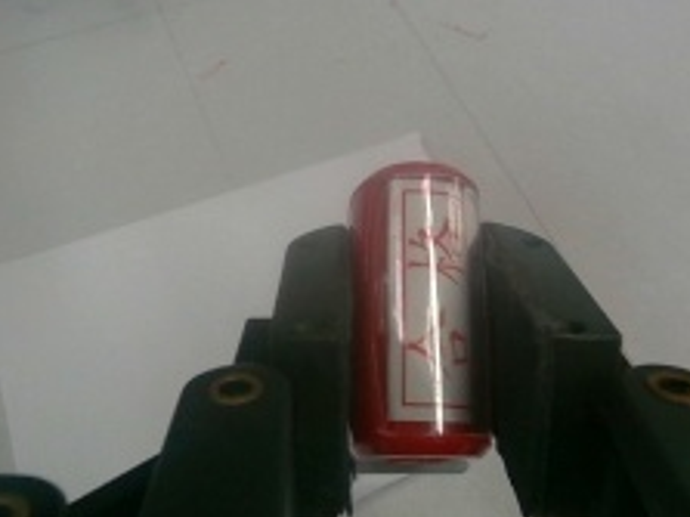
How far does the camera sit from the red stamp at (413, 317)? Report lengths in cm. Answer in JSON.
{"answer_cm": 9.0}
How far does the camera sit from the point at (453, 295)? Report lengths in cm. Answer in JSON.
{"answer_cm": 9.1}
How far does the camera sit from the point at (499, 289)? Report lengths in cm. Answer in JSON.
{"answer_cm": 8.8}
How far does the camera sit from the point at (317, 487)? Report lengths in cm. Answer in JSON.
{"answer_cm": 7.7}
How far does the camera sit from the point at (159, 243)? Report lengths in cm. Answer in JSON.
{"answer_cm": 22.1}
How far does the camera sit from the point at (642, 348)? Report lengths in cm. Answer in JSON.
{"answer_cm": 20.8}
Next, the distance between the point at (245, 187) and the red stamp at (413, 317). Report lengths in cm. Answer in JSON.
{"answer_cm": 15.2}
